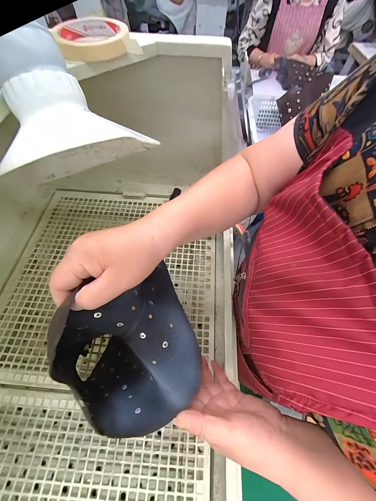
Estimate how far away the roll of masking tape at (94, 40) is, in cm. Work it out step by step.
Edge pixels: (55, 41), (128, 31)
Actual size ≈ 10.1 cm
Size in pixels = √((128 - 55)² + (41 - 31)²) = 74 px
Focal length ≈ 200 px
Depth = focal length · actual size / size in pixels = 200 · 10.1 / 74 = 27.3 cm
